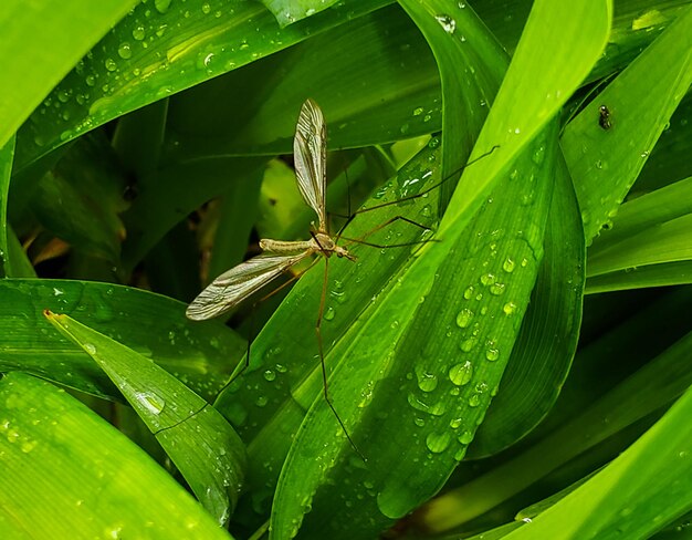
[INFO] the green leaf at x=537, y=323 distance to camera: 17.5 cm
